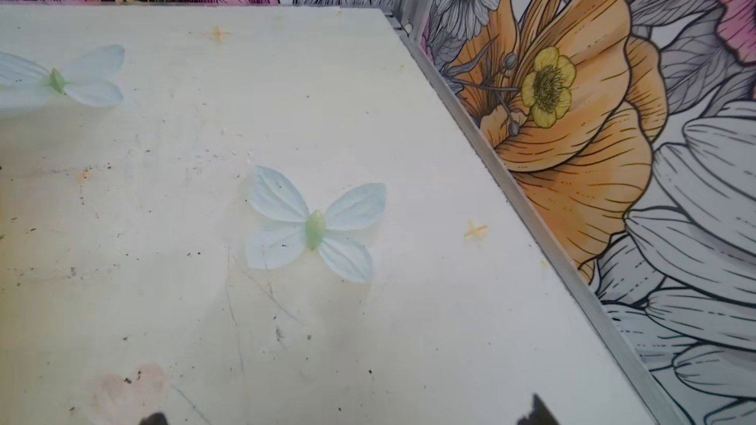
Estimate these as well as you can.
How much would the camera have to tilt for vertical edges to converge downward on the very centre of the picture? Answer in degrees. ~40 deg
